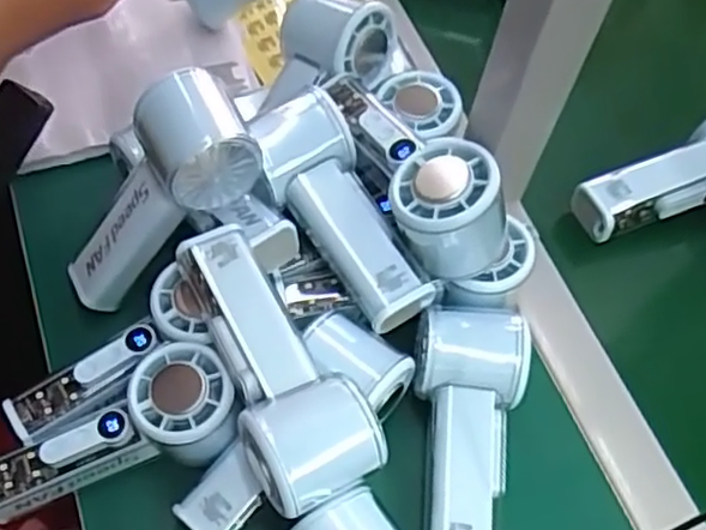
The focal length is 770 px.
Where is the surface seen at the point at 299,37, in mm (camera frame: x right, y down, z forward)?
(-38, -147, 533)

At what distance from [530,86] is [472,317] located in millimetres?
138

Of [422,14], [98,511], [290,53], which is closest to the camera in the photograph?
[98,511]

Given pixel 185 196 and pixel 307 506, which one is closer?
pixel 307 506

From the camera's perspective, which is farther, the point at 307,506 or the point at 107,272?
the point at 107,272

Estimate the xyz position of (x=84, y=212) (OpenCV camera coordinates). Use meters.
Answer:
(-0.209, -0.039, 0.585)

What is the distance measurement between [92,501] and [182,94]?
0.763ft

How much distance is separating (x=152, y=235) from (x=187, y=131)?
6.3 cm

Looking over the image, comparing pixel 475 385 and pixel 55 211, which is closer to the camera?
pixel 475 385

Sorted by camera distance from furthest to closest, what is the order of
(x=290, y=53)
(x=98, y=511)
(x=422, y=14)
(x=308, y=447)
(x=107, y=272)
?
(x=422, y=14) → (x=290, y=53) → (x=107, y=272) → (x=98, y=511) → (x=308, y=447)

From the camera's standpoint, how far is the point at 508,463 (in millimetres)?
436

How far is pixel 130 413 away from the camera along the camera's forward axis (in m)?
0.40

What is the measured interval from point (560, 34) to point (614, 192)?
14.6 centimetres

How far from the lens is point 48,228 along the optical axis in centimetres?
58.4

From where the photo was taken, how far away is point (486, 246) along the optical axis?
1.556ft

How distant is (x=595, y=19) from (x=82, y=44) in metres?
0.41

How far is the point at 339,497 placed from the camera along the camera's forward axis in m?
0.37

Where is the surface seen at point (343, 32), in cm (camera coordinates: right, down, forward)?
(-0.9, -13.9, 49.7)

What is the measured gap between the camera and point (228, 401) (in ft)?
1.29

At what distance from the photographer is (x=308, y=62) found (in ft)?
1.72

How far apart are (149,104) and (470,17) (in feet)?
1.29

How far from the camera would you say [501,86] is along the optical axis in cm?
49.3

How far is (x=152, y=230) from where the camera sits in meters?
0.45
